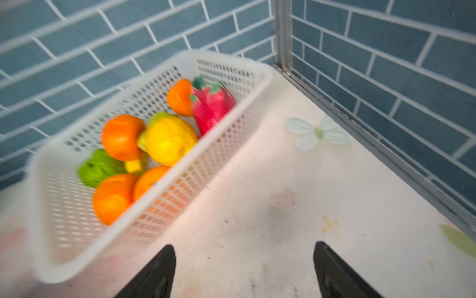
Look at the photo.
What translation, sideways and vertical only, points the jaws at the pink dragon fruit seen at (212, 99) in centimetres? Left by 4.8cm / up by 3.7cm
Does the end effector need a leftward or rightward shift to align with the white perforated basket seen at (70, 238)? Left
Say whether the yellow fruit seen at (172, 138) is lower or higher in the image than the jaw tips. Higher
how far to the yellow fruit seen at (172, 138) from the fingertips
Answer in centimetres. 19.5cm
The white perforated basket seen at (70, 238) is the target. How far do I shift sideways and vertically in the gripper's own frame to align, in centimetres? Left by 19.6cm / down by 7.9cm
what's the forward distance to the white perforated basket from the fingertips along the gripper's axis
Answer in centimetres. 6.7cm
